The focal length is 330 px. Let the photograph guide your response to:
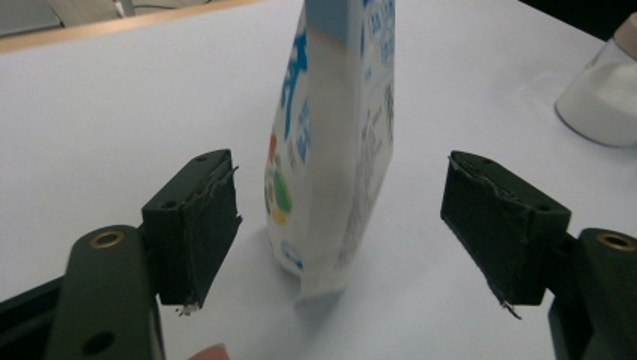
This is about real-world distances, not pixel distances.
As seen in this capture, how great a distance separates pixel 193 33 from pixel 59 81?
13.2 centimetres

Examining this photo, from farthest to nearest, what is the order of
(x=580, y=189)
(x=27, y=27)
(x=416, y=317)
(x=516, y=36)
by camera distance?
(x=27, y=27) > (x=516, y=36) > (x=580, y=189) > (x=416, y=317)

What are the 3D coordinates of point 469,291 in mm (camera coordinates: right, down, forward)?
(93, 69, 200)

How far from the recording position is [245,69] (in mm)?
313

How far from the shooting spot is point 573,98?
0.315 metres

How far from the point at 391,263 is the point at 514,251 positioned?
135 millimetres

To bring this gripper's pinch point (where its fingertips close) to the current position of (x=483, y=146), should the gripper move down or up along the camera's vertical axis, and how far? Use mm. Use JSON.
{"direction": "up", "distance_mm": 32}

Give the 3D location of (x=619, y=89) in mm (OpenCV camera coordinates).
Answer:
(258, -78, 278)

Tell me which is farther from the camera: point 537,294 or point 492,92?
point 492,92

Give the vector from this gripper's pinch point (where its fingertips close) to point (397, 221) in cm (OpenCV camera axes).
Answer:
(4.5, 2.6, 11.4)

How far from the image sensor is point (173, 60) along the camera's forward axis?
306 millimetres

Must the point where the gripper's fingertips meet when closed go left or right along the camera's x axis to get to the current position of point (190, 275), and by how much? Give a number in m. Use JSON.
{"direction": "left", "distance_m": 0.039}

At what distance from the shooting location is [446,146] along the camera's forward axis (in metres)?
0.282

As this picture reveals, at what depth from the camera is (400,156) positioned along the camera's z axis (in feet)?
0.871

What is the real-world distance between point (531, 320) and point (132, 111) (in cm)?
31.4

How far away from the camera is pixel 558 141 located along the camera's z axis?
307mm

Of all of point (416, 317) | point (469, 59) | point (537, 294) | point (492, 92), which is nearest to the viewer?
point (537, 294)

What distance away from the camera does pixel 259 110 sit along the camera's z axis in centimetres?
27.8

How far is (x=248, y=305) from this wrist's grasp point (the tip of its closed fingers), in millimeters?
105

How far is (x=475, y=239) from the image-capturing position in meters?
0.089

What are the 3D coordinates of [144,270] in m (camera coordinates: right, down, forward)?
(-0.034, 0.018, 0.063)

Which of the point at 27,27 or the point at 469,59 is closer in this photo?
the point at 469,59

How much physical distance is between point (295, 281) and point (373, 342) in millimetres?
54

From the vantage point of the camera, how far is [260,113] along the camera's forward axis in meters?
0.276

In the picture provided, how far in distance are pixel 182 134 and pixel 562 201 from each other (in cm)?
30.4

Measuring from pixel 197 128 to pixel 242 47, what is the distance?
128 mm

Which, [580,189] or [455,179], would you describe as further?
[580,189]
